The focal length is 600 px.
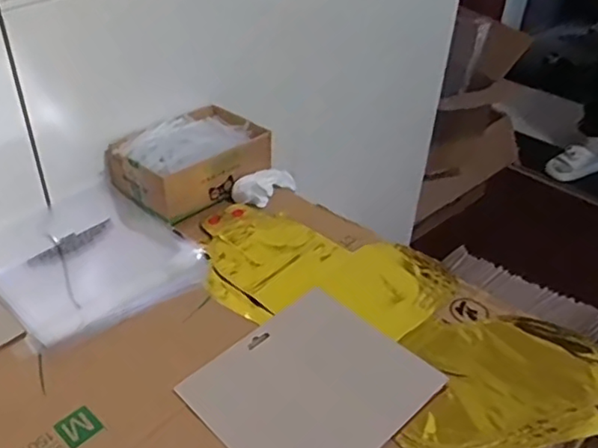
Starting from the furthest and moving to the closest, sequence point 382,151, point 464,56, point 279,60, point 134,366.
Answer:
point 464,56 → point 382,151 → point 279,60 → point 134,366

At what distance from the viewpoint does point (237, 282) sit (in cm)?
67.4

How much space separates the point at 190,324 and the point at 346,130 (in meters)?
0.92

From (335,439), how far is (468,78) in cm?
146.4

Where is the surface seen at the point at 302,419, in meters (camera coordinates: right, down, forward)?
(0.002, 0.174, 0.536)

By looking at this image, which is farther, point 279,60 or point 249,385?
point 279,60

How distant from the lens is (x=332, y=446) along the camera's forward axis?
1.714 ft

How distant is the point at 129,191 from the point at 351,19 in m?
0.70

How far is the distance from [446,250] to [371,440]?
175.9 cm

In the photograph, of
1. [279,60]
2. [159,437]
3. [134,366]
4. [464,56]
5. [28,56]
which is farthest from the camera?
[464,56]

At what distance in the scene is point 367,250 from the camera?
72.0 centimetres

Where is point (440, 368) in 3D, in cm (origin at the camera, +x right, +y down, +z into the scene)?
(13.4, 13.9, 59.8)

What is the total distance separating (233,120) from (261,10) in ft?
1.56

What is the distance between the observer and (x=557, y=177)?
277.3 centimetres

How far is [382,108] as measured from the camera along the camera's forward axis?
4.695 feet

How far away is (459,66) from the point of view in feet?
5.70

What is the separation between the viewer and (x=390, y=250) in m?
0.73

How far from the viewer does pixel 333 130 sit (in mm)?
1457

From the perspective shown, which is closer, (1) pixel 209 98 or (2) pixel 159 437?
(2) pixel 159 437

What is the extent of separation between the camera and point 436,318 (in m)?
0.65

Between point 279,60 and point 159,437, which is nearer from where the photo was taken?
point 159,437

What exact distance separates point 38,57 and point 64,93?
0.194 feet

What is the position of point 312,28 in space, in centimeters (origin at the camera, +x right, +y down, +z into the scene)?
(2.6, -41.3, 127.6)
